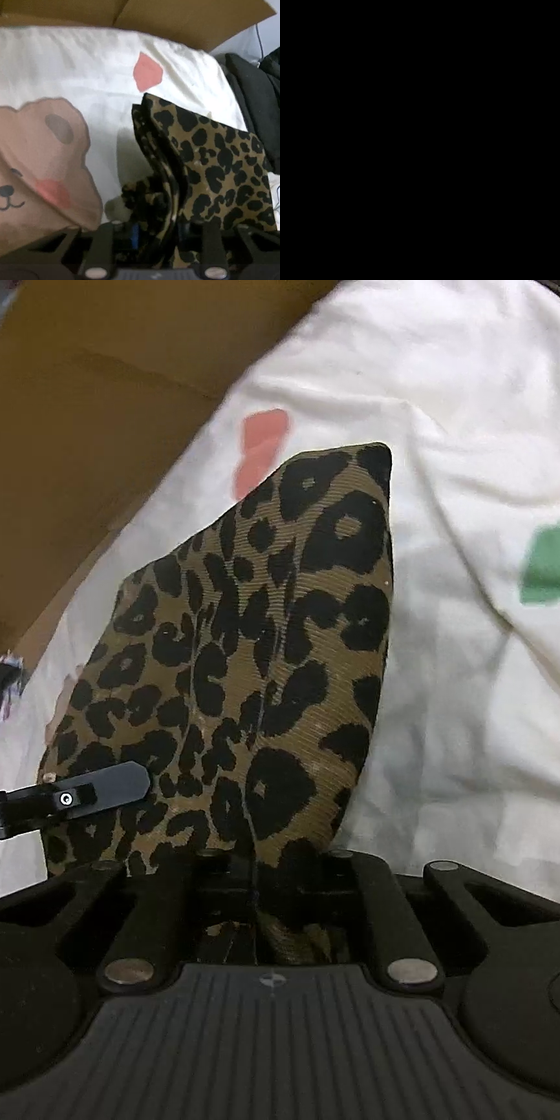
Please report how much more distance separates the camera from the black garment seen at [257, 103] than from the surface at [193, 5].
0.084 m
camera to the cream sheet seen at [53, 62] distance pls
0.250 m
Based on this photo, what's the distance between the cream sheet seen at [53, 62] and the black garment seen at [257, 103]?
0.396 m
What's the z-distance of the brown cardboard box seen at [130, 0] from the camera?
0.294 m
What depth would a depth sensor at the camera report for the surface at [202, 95]?
0.350 m
need distance the surface at [122, 62] to the brown cardboard box seen at [130, 0]
0.119 m
I need to know which is nearer the camera, the surface at [122, 62] or the surface at [97, 255].
the surface at [97, 255]
From the viewpoint of this shot, is the surface at [204, 88] under 0.6 m away?
yep
